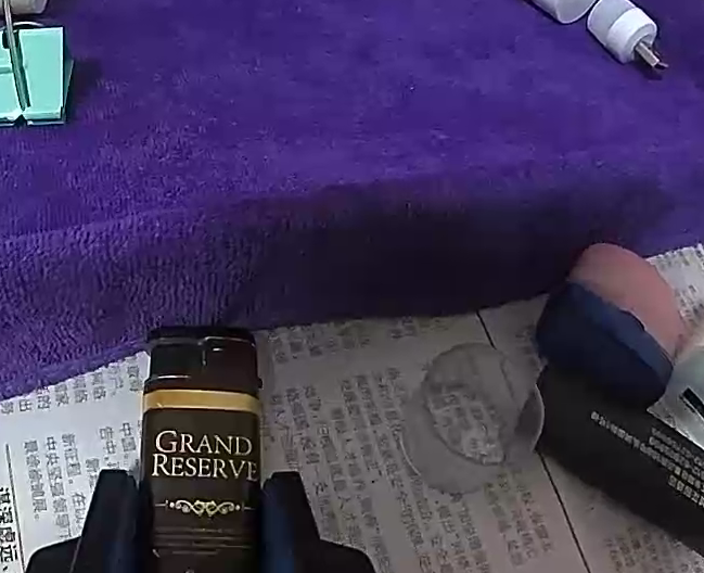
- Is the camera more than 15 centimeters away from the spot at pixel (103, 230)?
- No
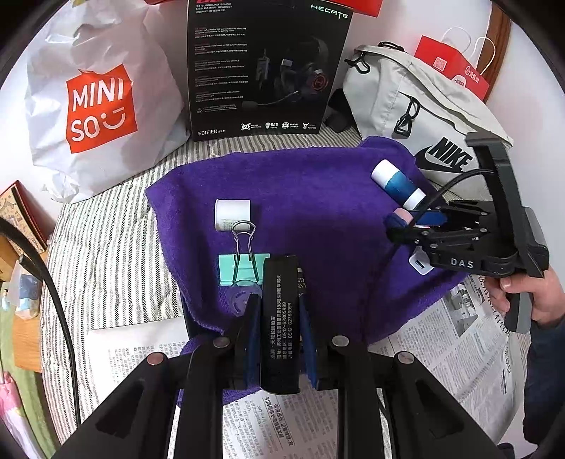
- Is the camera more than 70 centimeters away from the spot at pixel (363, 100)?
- No
